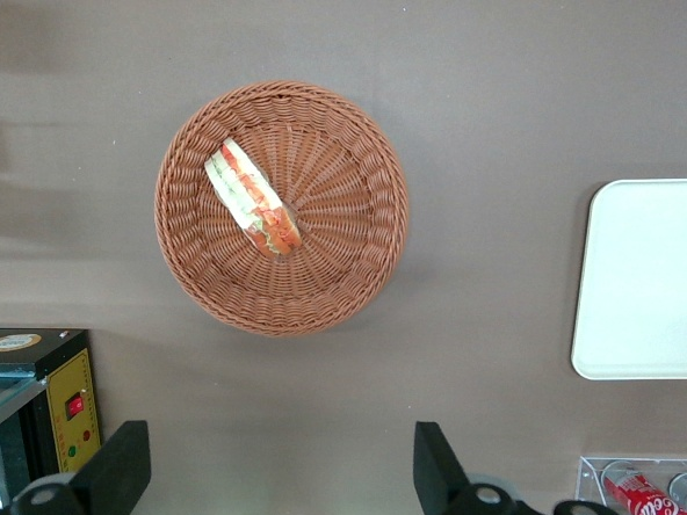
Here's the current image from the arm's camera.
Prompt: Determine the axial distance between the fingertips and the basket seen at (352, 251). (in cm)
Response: 42

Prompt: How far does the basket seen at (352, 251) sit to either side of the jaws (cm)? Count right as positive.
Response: +6

